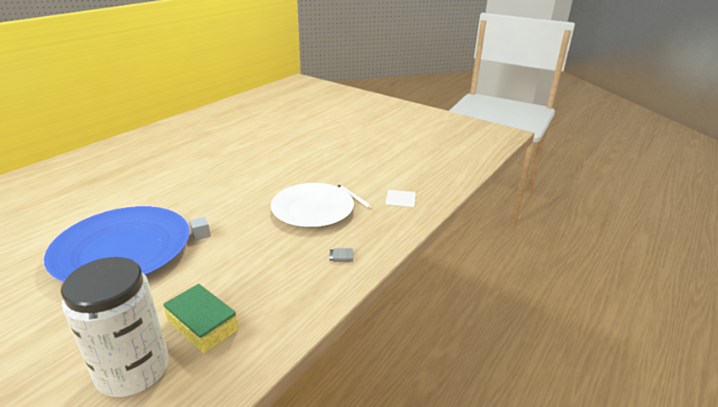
<question>Estimate how far from the lens the sponge seen at x=201, y=317 is.</question>
<answer>62.1 cm.</answer>
<question>Distance from the cube seen at x=200, y=228 to pixel x=581, y=238?</question>
<answer>187.5 cm.</answer>
<question>How do pixel x=597, y=330 and pixel x=151, y=282 compare, which is closer to the camera?</question>
<answer>Pixel x=151, y=282.</answer>
<question>Does the plate seen at x=118, y=237 appear closer to the camera than pixel x=669, y=311 in this picture?</question>
<answer>Yep.</answer>
<question>Is the cube seen at x=200, y=228 at a shallower depth than pixel x=581, y=238?</question>
<answer>Yep.</answer>
<question>Now determine: pixel x=485, y=398 or pixel x=295, y=221, which is farther from the camera?</question>
<answer>Pixel x=485, y=398.</answer>
<question>Tell me the distance between the camera and pixel x=55, y=242.</question>
<answer>77.5 cm.</answer>
